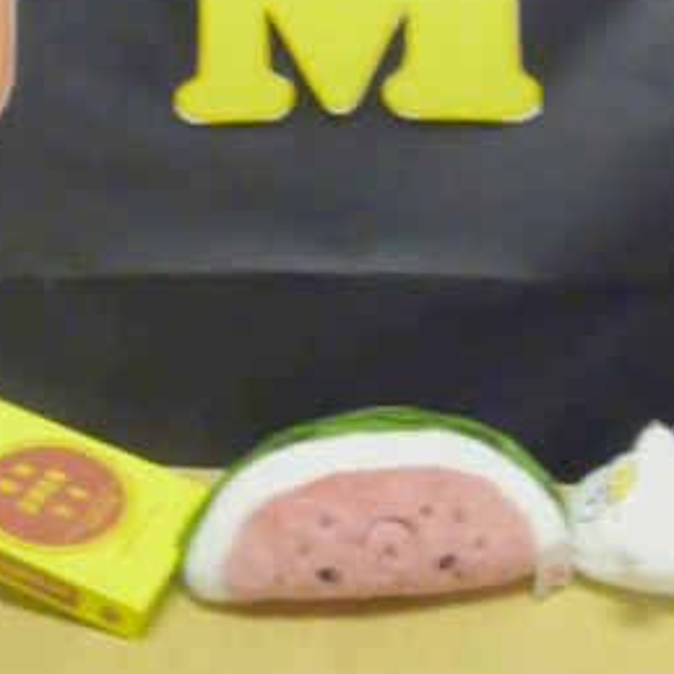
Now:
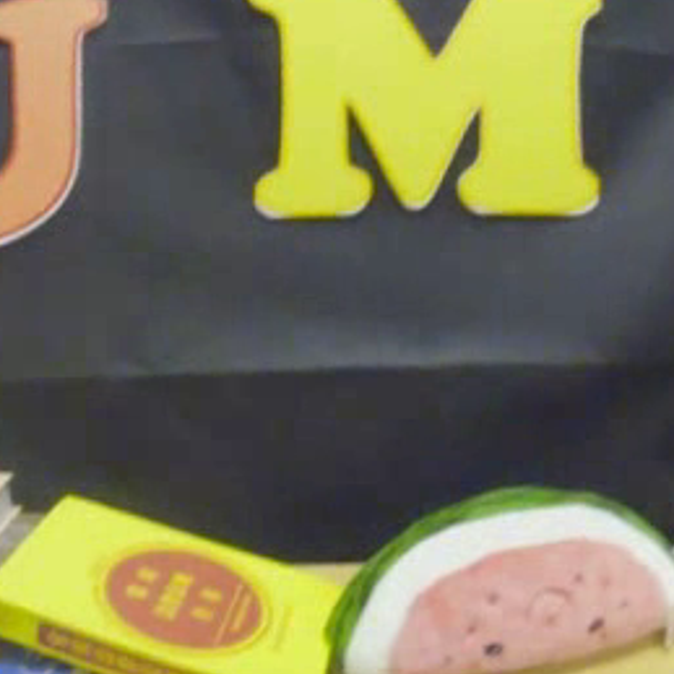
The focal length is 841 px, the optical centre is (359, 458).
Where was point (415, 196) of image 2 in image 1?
[339, 101]
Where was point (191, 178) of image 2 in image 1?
[119, 89]
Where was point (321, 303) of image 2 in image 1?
[244, 208]
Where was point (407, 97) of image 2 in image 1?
[328, 2]
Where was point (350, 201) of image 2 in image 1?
[271, 107]
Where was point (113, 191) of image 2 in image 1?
[46, 103]
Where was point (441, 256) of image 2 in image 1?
[367, 162]
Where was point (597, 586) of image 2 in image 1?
[448, 520]
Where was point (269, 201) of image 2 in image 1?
[190, 108]
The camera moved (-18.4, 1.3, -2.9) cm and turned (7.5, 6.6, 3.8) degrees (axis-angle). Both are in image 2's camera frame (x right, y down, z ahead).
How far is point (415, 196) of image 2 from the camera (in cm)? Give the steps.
Same point in image 1: (339, 101)
Lens distortion: too large to triangulate
Estimated depth ≈ 79.1 cm
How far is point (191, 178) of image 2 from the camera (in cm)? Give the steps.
Same point in image 1: (119, 89)
Lens distortion: too large to triangulate
Estimated depth ≈ 77.0 cm
